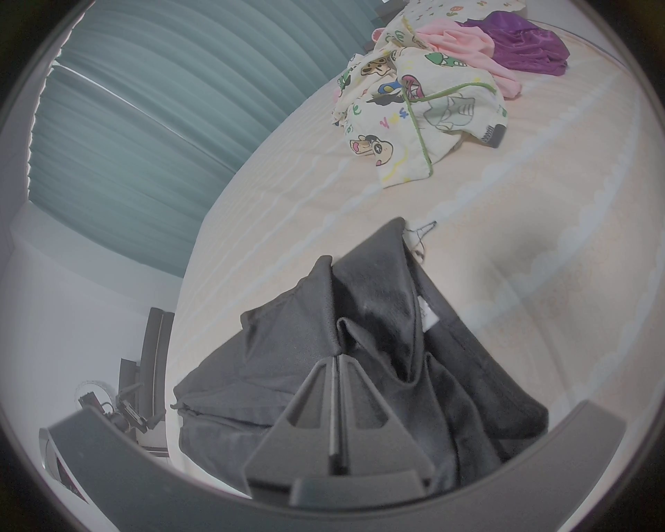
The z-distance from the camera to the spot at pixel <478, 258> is 9.6cm.
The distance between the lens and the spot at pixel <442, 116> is 11.7cm.
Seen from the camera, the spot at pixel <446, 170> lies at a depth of 13.1cm.
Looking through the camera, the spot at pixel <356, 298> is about 13.0cm away.
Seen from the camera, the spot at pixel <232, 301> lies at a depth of 28.1cm.
